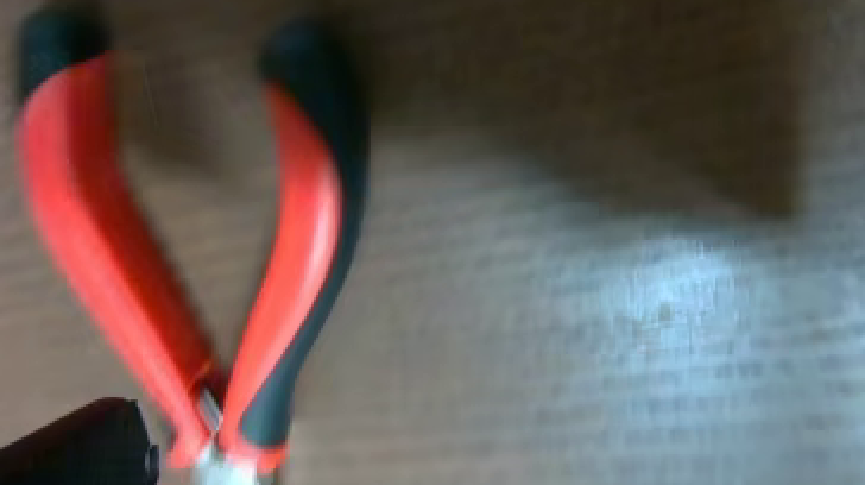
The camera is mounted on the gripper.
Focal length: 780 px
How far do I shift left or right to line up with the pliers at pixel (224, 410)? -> 5.5 cm to the left
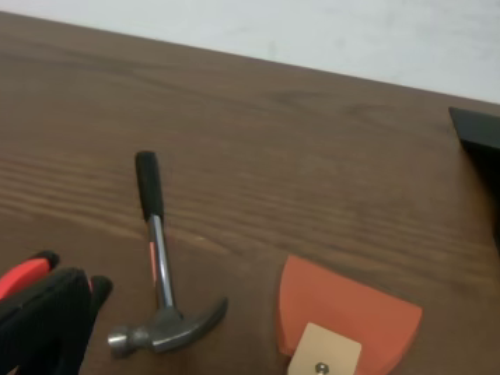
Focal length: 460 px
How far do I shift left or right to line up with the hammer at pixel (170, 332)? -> 7.9 cm to the left
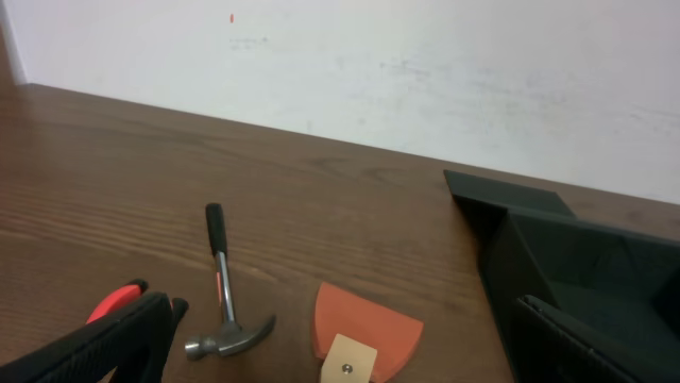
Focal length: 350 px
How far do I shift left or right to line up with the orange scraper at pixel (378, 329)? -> 3.0 cm to the right
